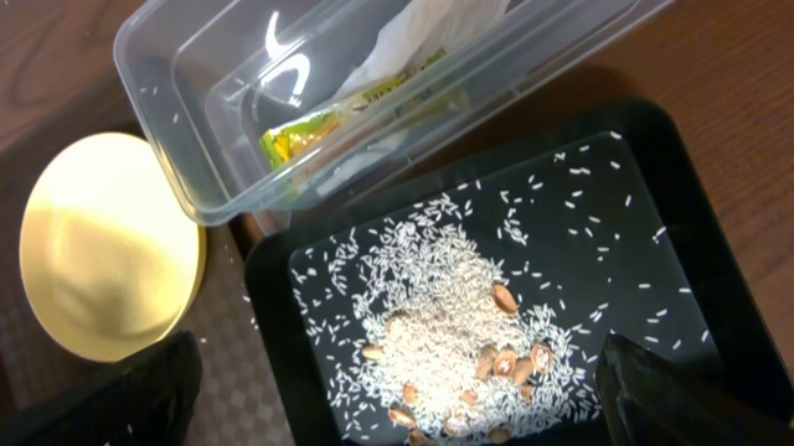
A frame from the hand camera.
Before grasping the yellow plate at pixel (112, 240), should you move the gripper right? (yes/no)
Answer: no
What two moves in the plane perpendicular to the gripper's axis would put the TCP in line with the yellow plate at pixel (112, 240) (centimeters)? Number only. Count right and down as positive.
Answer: (-24.4, 8.7)
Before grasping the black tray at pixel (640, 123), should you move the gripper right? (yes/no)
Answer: yes
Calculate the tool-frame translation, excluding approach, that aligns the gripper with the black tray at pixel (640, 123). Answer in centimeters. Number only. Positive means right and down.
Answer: (13.8, -2.8)
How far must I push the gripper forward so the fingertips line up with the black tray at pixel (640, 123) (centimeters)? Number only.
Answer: 15.7
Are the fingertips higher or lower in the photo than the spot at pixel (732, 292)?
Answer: lower
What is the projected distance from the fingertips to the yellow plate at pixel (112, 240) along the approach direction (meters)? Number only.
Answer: 0.233
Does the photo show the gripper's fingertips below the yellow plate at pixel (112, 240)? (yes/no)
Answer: yes
